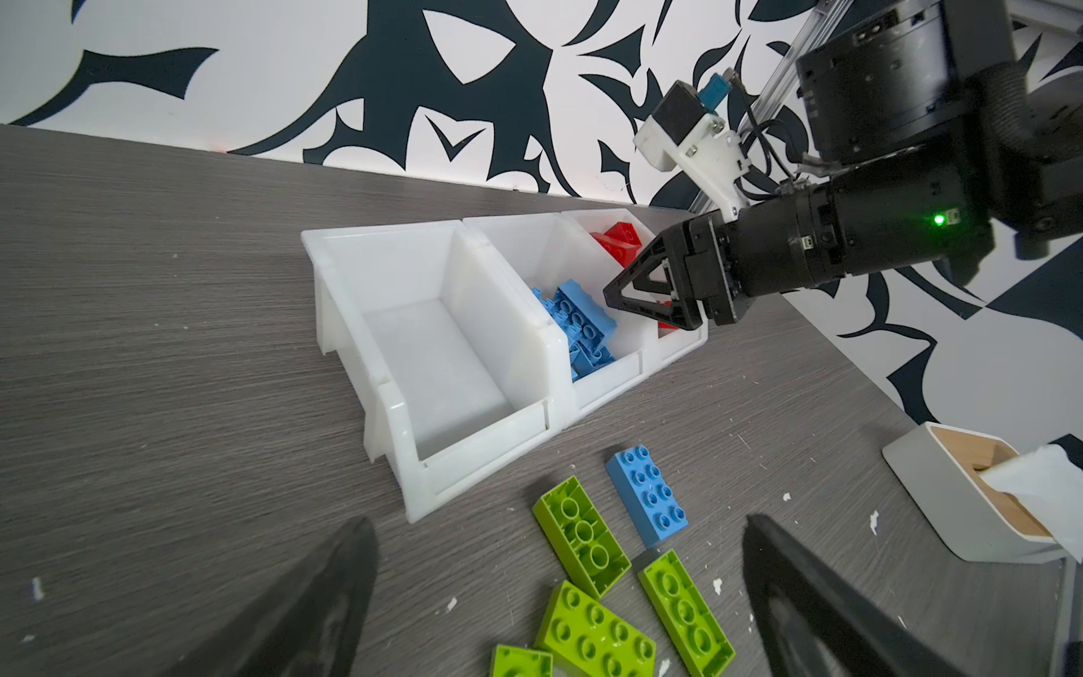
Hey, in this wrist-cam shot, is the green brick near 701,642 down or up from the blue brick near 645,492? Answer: down
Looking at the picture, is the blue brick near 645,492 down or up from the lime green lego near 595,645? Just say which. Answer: up
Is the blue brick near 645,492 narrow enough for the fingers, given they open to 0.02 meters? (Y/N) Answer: N
